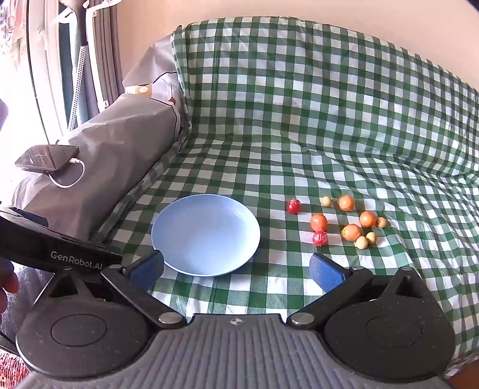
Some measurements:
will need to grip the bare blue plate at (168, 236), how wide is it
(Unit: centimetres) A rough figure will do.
20 centimetres
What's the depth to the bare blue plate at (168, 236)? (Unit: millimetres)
395 millimetres
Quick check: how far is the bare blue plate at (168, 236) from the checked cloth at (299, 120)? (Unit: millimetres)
541 millimetres
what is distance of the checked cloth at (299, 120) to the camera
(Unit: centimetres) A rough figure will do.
67 centimetres
